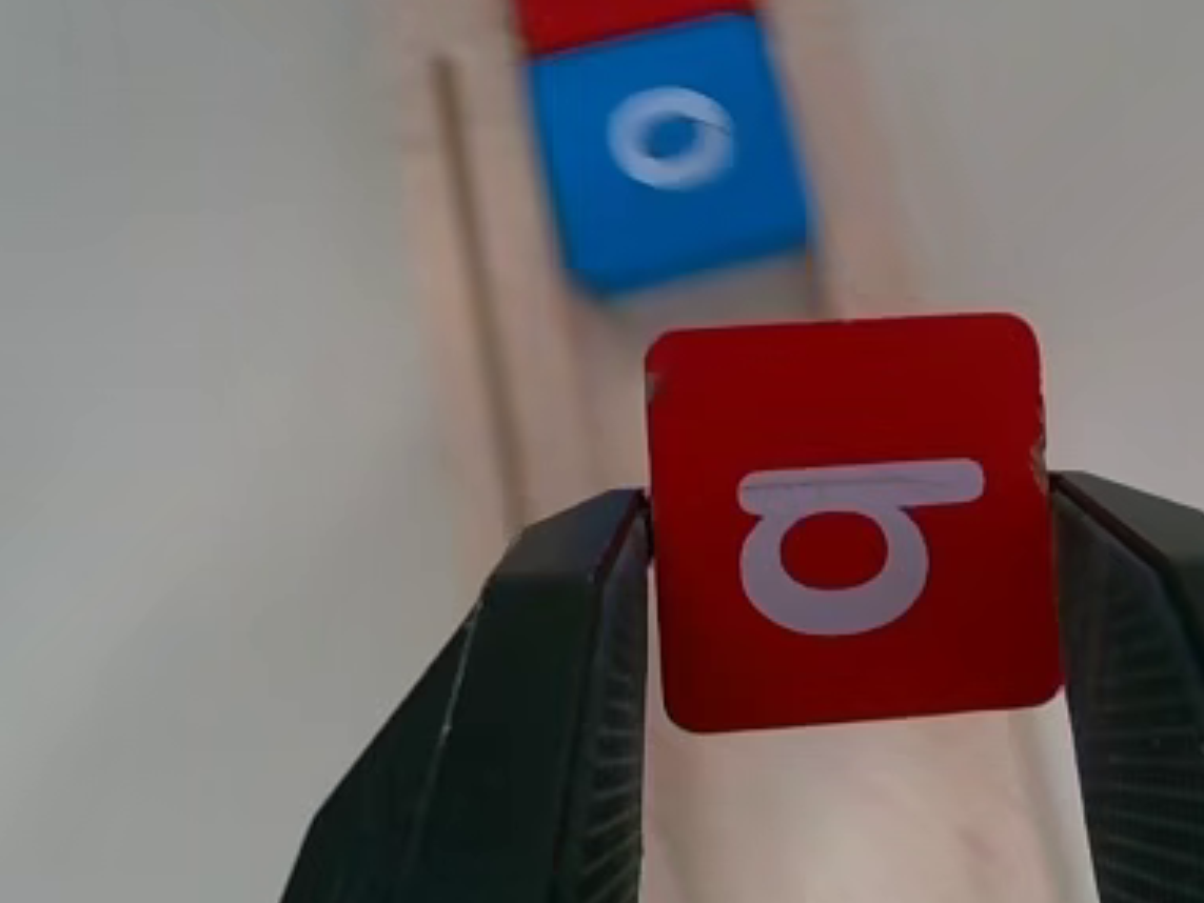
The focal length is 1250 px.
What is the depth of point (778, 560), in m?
0.100
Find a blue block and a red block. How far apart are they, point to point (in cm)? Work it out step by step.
Blue block: at (668, 153), depth ≈ 17.4 cm
Red block: at (851, 513), depth ≈ 10.0 cm
Offset across the image ≈ 5.0 cm
Depth offset = 17.4 − 10.0 = 7.4 cm
Straight-line distance = √(offset across the image² + depth offset²) = √(5.0² + 7.4²) = 8.9 cm
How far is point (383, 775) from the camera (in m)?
0.066
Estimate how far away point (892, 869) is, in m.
0.152
